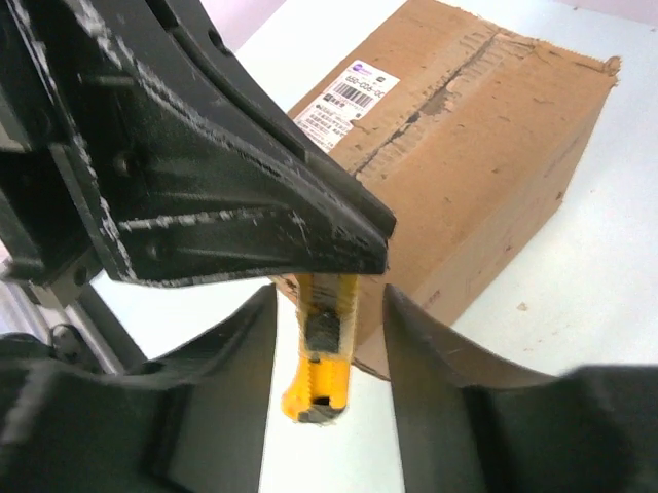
Query: Estimate how far from the lens pixel (281,156) is. In cm, please.
Result: 12.0 centimeters
Query: Which has the larger distance to the camera, pixel (636,70) or pixel (195,443)?
Result: Pixel (636,70)
Query: How far back is pixel (428,150) relative to pixel (48,152), as seen by the camera? In cm, please.
Result: 17.6 centimeters
Query: Q: distance between pixel (428,150) and pixel (400,144)? In cm, please.
Result: 2.2 centimeters
Query: What's the range from the camera to pixel (101,183)? In cm, please.
Result: 11.1 centimeters
Query: Compute the depth of pixel (400,144) in camera coordinates. In cm, please.
Result: 29.5 centimeters
Query: What's the spatial distance between pixel (101,183) and pixel (195,443)? In cm, please.
Result: 8.0 centimeters
